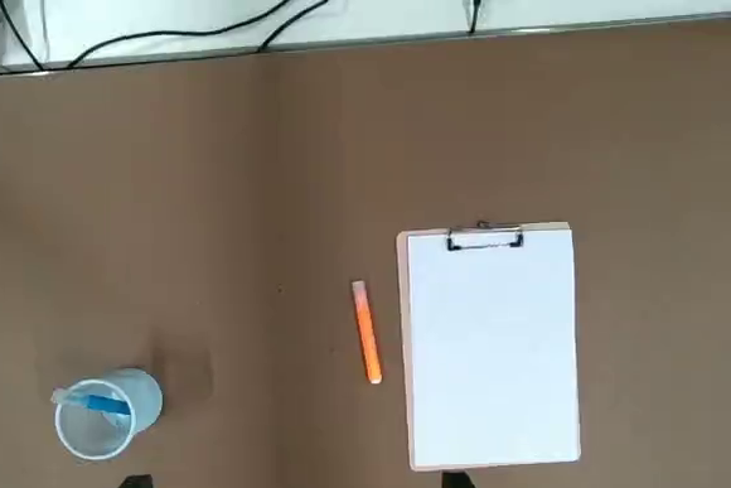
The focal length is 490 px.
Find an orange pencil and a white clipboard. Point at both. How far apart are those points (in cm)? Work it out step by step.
Orange pencil: at (364, 333), depth ≈ 62.5 cm
White clipboard: at (493, 347), depth ≈ 62.8 cm
Difference across the image ≈ 16.7 cm
Depth difference = 62.8 - 62.5 = 0.3 cm
Distance = √(difference across the image² + depth difference²) = √(16.7² + 0.3²) = 16.7 cm
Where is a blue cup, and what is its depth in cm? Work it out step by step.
Pixel: (140, 397)
Opposite edges: (57, 430), (162, 400)
Span in the image = √((162 - 57)² + (430 - 400)²) = 109 px
True span ≈ 12.3 cm
Distance from the camera = focal length · true span / span in the image = 490 · 12.3 / 109 = 55.3 cm
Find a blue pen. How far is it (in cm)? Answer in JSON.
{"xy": [109, 405], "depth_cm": 55.3}
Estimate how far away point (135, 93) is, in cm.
62.2
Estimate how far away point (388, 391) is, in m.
0.630
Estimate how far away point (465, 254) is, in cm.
62.4
